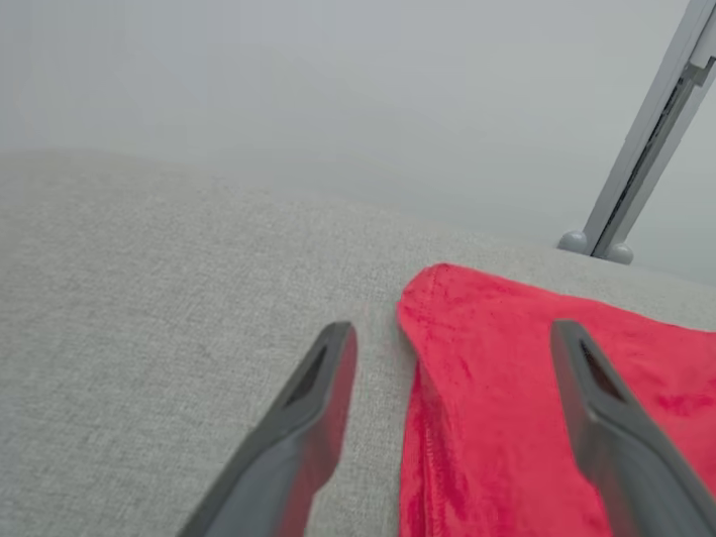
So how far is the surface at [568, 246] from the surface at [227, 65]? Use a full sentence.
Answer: A straight line from the surface at [568, 246] to the surface at [227, 65] would be 512 millimetres long.
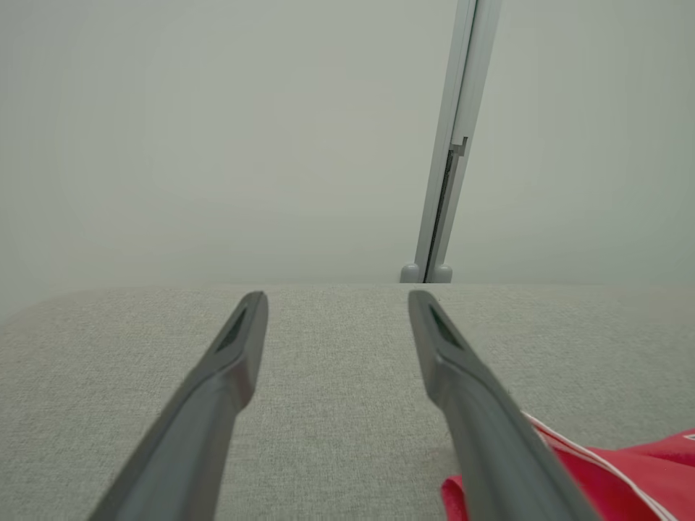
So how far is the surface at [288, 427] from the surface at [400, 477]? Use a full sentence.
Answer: A straight line from the surface at [288, 427] to the surface at [400, 477] would be 77 millimetres long.
